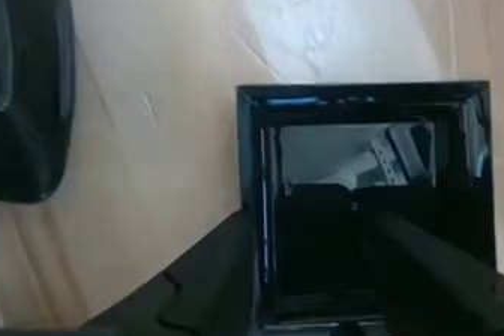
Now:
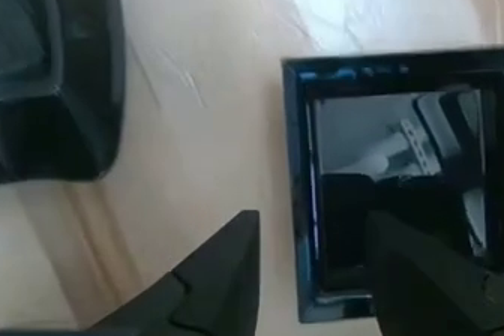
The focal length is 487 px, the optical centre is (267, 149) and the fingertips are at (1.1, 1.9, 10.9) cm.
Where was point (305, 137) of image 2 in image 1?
[258, 164]
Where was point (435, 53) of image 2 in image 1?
[391, 84]
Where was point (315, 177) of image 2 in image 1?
[268, 204]
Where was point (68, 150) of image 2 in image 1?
[13, 170]
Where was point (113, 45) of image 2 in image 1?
[62, 61]
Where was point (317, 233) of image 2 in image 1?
[266, 260]
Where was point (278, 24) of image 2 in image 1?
[235, 48]
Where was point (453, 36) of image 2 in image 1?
[409, 69]
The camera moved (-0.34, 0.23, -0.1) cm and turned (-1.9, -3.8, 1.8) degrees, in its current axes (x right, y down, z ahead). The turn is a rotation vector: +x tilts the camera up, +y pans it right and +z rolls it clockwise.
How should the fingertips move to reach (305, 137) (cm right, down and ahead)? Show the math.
Same point in image 1: (258, 164)
Lens distortion: small
Corrected for the turn = (258, 164) rotated by (1.9, 3.8, -1.8) degrees = (291, 148)
Shift in x = 291 - 305 = -14 px
Pixels from centre = 291 - 267 = 24 px
Depth = (focal length × move right - pixels from centre × move ahead) / shift = (487 × (-0.34) - 24 × (-0.1)) / (-14) = (-165.58 - (-2.4)) / (-14) = -163.18 / (-14) = 11.7 cm
Right of the camera = (x - centre x) × depth / focal length = (305 - 267) × 11.7 / 487 = 0.9 cm
Down from the camera = (y - centre y) × depth / focal length = (137 - 149) × 11.7 / 487 = -0.3 cm
From the fingertips = (right, down, depth) - fingertips = (0.9, -0.3, 11.7) - (1.1, 1.9, 10.9) = (-0.2, -2.2, 0.8) cm
Is that point where the fingertips would close? maybe
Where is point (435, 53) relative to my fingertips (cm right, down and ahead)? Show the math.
Same point in image 1: (391, 84)
Lens distortion: small, but the shift is too small to rely on once the turn is undone
Estimated depth ≈ 11.4 cm
Right of the camera = (x - centre x) × depth / focal length = (435 - 267) × 11.4 / 487 = 3.9 cm
Down from the camera = (y - centre y) × depth / focal length = (53 - 149) × 11.4 / 487 = -2.2 cm
From the fingertips = (right, down, depth) - fingertips = (3.9, -2.2, 11.4) - (1.1, 1.9, 10.9) = (2.8, -4.1, 0.5) cm
Is that point where the fingertips would close? no
